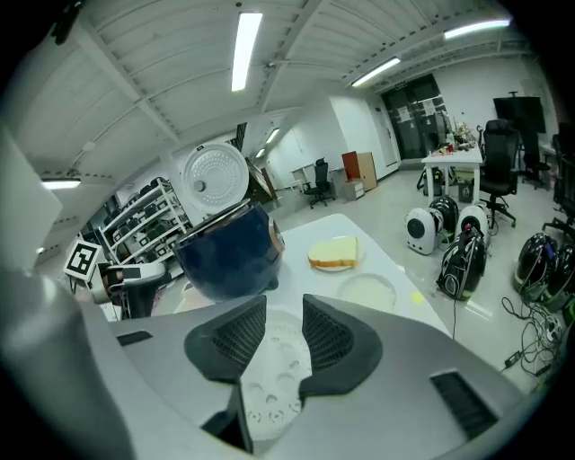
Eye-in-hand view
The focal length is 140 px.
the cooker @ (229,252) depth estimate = 10.2 in
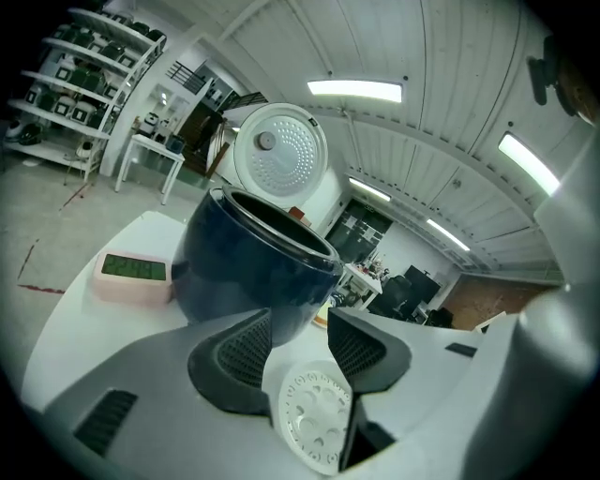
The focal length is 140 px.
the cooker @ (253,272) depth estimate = 5.1 in
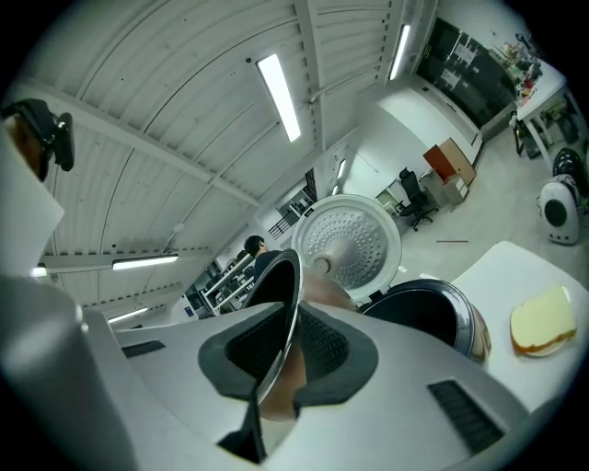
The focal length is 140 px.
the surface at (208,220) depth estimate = 103.7 in
